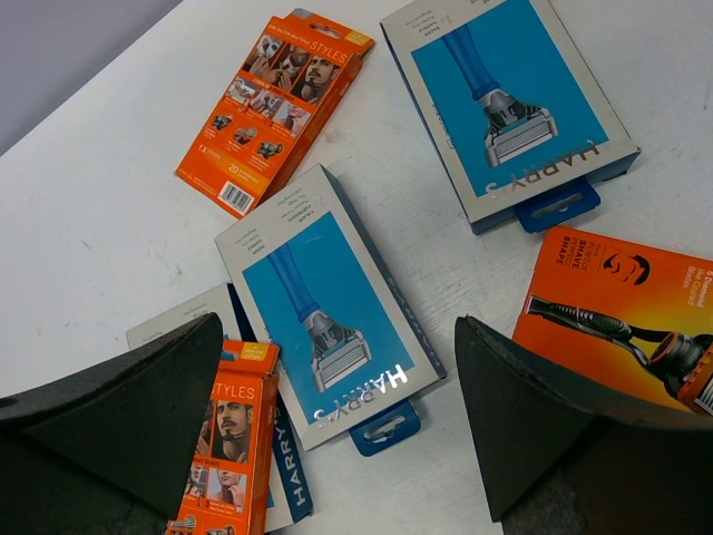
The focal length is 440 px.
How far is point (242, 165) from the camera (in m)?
0.382
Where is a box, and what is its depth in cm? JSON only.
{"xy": [526, 130], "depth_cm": 29.8}
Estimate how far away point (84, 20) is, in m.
0.460
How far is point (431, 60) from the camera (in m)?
0.330
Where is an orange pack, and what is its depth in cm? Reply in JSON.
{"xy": [226, 493], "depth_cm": 29.8}
